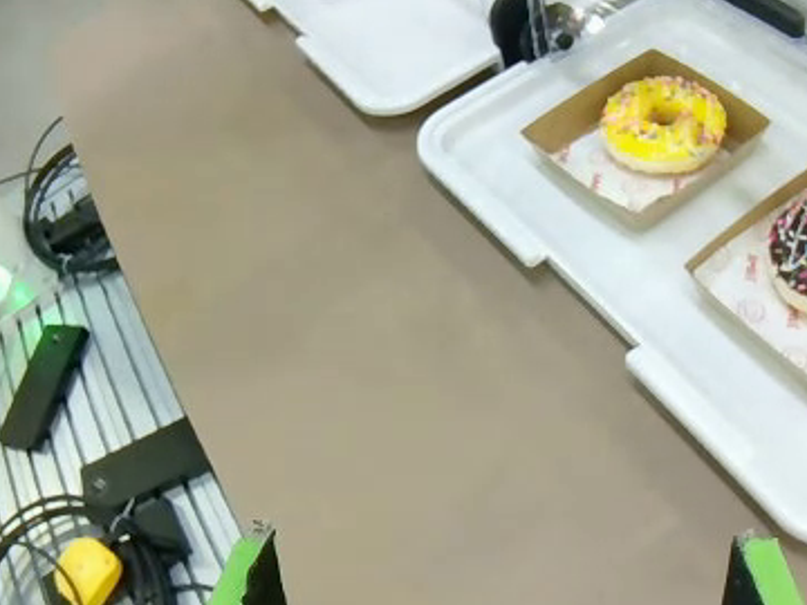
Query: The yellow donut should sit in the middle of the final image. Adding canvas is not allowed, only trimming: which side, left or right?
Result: left
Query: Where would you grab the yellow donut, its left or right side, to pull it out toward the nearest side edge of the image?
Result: right
